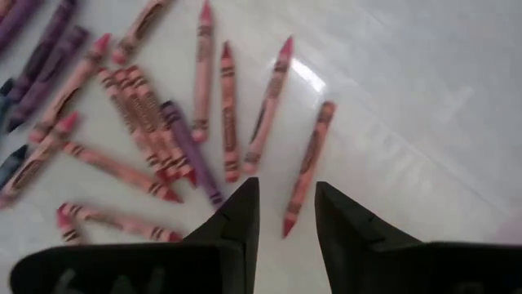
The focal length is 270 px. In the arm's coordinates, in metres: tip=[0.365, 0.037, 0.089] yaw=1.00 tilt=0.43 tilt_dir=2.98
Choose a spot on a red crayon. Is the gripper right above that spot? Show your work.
Red crayon: pixel (304, 167)
Spot straight below the gripper: (297, 179)
Error right in the image ≈ 0.004 m
Error up in the image ≈ 0.009 m
Image right, in the arm's axes = (cos(yaw), sin(yaw)) = (cos(1.00), sin(1.00)) = (0.540, 0.841)
Image up, in the arm's axes = (-sin(yaw), cos(yaw)) = (-0.841, 0.540)
Move = error right × image right + error up × image up = 0.004 × (0.540, 0.841) + 0.009 × (-0.841, 0.540) = (-0.005, 0.008) m
New position = tip + move = (0.365, 0.037) + (-0.005, 0.008) = (0.360, 0.045) m
Distance to move = √((-0.005)² + 0.008²) = 0.009 m
Lined up (within 0.02 m)? 0.009 < 0.02, so yes
